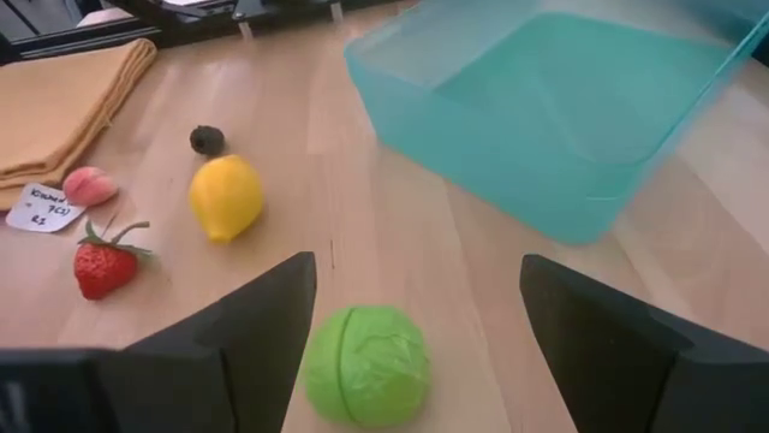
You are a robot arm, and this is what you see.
<question>Suppose someone mistakenly exchanged the positions of the white paper tag at (41, 212) and the yellow lemon. Would the yellow lemon end up on the right or left of the white paper tag at (41, 212) from this camera's view?</question>
<answer>Left</answer>
<question>Suppose the yellow lemon is slid to the right in the camera's view while the gripper stays still. Relative to the gripper, is the yellow lemon moving toward it or away from it?</question>
<answer>Toward it</answer>
<question>Suppose someone pokes the white paper tag at (41, 212) so it slides right in the picture; does it go toward the centre or away from the centre of the frame?</question>
<answer>Toward the centre</answer>
